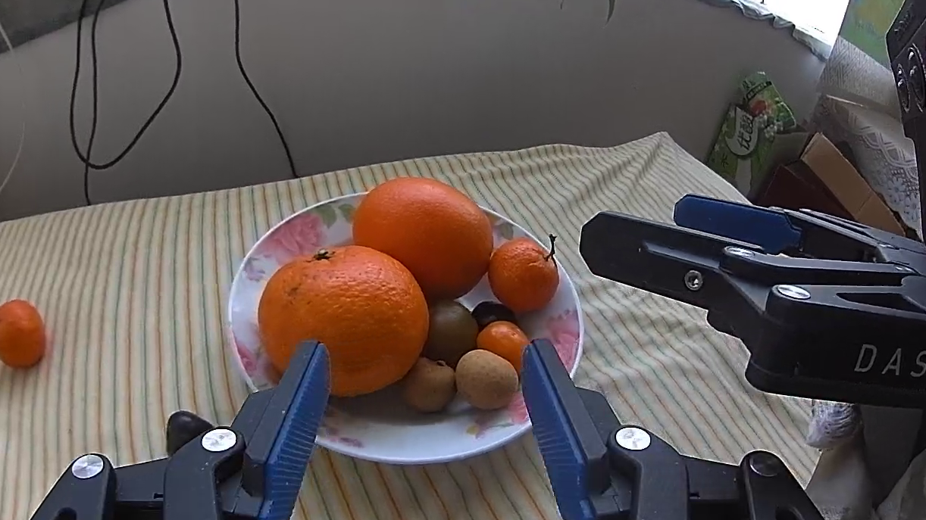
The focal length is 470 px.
The range from the camera to the tangerine seen at (x=352, y=299) is 17.2 centimetres.
A grasp on the tangerine seen at (x=352, y=299) requires a jaw opening of about 6.9 centimetres.
The camera is separated from the floral bowl seen at (x=373, y=428) by 17.9 centimetres.
Looking through the camera, the rough tan round fruit seen at (x=487, y=381) is about 18.3 centimetres away.
